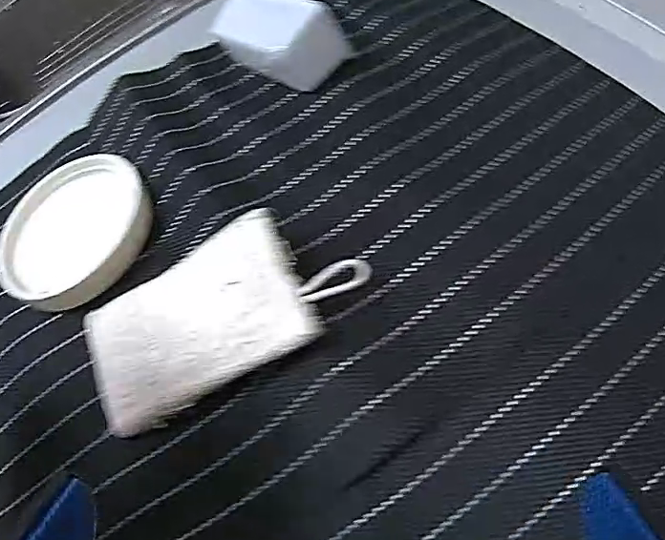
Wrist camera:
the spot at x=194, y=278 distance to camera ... 10 inches
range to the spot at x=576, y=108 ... 11 inches
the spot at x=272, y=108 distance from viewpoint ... 13 inches
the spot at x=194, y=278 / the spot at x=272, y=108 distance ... 5 inches
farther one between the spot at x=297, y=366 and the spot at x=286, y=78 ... the spot at x=286, y=78
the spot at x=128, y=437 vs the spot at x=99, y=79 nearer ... the spot at x=128, y=437
